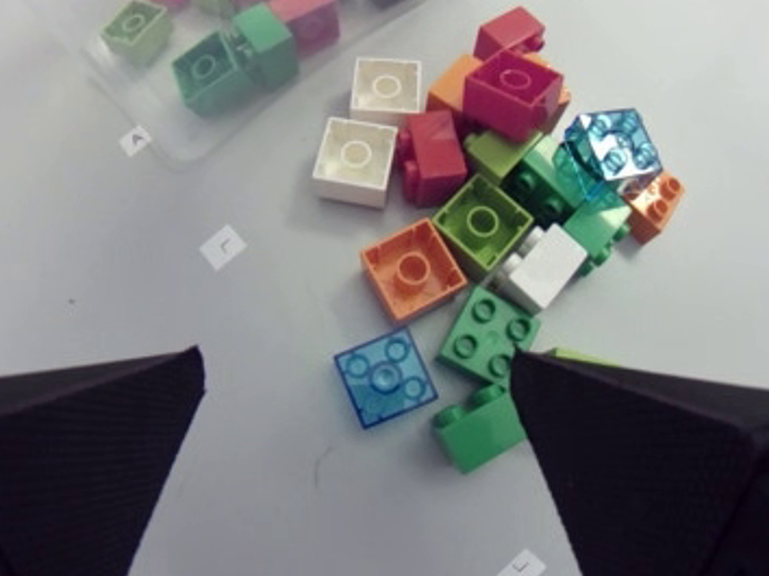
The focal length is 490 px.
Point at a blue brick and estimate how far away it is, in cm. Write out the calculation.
Pixel: (387, 379)
Opposite edges: (348, 393), (423, 363)
Apparent size = sqrt((423 - 348)^2 + (393 - 363)^2) = 81 px
Physical size: about 3.1 cm
Distance = focal length * physical size / apparent size = 490 * 3.1 / 81 = 18.8 cm
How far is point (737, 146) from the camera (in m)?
0.232
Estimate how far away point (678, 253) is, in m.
0.212
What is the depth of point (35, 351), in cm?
20.7
